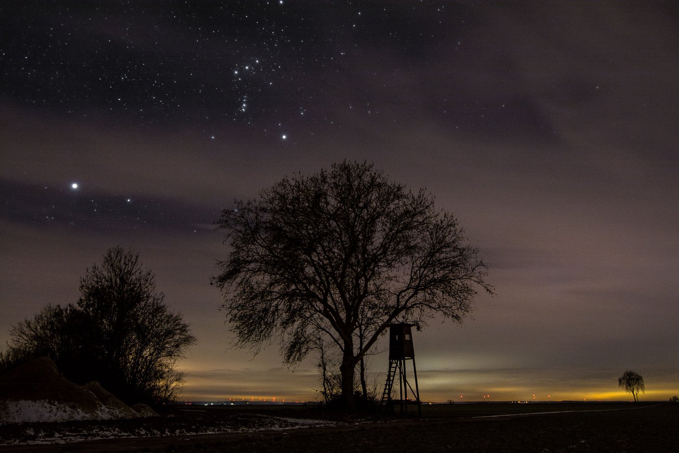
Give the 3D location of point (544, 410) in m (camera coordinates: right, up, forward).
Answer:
(18.43, -16.51, 46.88)

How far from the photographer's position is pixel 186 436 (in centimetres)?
1423

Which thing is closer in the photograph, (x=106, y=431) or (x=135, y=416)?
(x=106, y=431)

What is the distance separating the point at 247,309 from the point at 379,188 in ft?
33.2

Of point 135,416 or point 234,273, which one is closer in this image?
point 135,416

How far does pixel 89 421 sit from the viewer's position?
52.4 ft

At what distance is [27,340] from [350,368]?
75.5ft

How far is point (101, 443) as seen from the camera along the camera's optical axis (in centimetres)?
1202

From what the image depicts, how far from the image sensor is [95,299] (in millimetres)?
26453

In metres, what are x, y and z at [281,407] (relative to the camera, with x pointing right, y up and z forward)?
(-4.83, -14.98, 43.03)

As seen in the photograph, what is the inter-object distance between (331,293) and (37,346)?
54.6ft

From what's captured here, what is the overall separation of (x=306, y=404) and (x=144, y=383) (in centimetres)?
1421

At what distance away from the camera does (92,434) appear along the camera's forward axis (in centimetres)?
1332

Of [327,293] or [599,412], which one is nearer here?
[327,293]

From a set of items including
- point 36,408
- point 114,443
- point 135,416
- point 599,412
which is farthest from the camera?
point 599,412

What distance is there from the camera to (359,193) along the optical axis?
29.8m

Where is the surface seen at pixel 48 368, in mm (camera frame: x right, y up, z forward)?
(-9926, -4831, 17781)

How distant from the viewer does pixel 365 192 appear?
1177 inches

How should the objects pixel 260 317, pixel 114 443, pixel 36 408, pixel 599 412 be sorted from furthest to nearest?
1. pixel 599 412
2. pixel 260 317
3. pixel 36 408
4. pixel 114 443

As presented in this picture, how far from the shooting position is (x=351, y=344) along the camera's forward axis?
1148 inches

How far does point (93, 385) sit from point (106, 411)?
1756 millimetres

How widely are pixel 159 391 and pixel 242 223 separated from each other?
984 centimetres

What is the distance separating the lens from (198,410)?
28.9m
